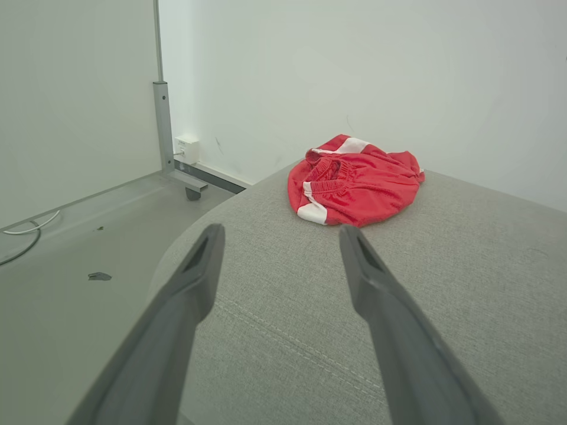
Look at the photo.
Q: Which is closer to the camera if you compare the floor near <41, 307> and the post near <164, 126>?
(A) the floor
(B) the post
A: A
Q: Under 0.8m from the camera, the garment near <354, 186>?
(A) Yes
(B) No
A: A
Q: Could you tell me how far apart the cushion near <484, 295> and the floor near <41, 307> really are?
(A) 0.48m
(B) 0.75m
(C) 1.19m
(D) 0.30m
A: B
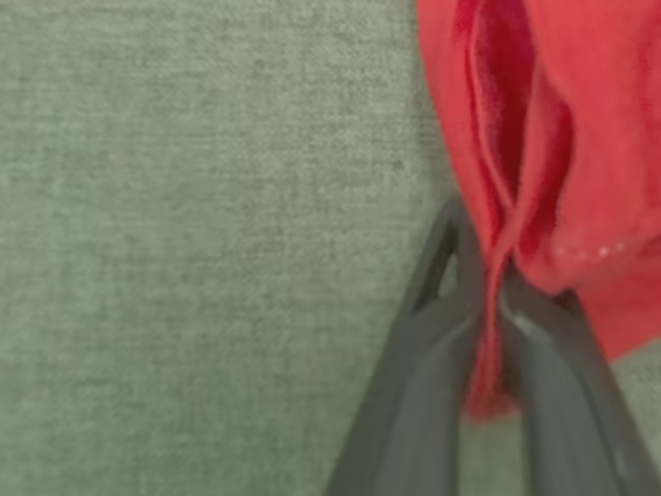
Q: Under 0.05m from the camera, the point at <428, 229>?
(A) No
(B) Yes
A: A
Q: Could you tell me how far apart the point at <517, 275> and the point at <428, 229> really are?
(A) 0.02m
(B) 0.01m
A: A
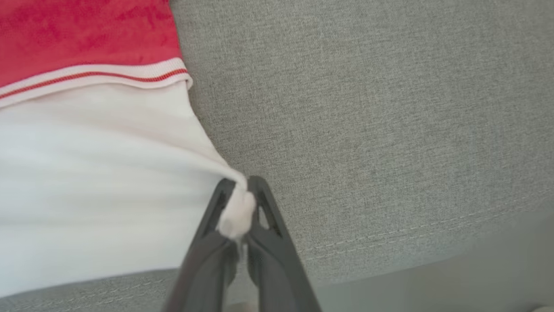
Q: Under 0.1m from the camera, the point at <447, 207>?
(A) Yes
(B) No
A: B
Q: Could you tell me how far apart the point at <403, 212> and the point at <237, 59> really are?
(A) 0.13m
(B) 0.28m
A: A
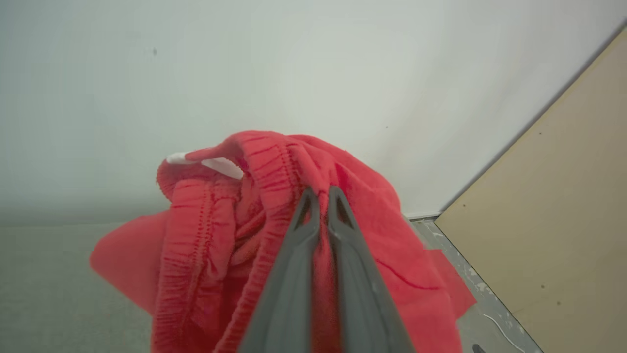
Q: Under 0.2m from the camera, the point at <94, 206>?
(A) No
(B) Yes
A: A
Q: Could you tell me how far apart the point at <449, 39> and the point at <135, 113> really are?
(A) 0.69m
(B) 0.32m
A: A
